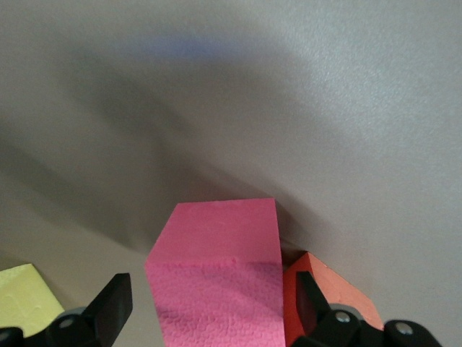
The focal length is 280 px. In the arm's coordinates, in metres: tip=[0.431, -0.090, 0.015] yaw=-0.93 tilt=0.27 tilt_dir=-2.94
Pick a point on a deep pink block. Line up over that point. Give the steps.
Deep pink block: pixel (217, 283)
Where the gripper would land: (214, 276)
Gap right in the image ≈ 0.008 m
Gap up in the image ≈ 0.028 m, ignoring height (the point only appears below the landing spot because of the viewpoint)
Image right, in the arm's axes = (cos(yaw), sin(yaw)) = (cos(-0.93), sin(-0.93)) = (0.598, -0.802)
Image up, in the arm's axes = (-sin(yaw), cos(yaw)) = (0.802, 0.598)
Move = gap right * image right + gap up * image up = 0.008 * (0.598, -0.802) + 0.028 * (0.802, 0.598) = (0.027, 0.010) m
Goal = tip + move = (0.431, -0.090) + (0.027, 0.010) = (0.458, -0.080) m
Length of the move = sqrt(0.027^2 + 0.010^2) = 0.029 m
Lined up before moving (within 0.02 m)? 0.029 >= 0.02, so no
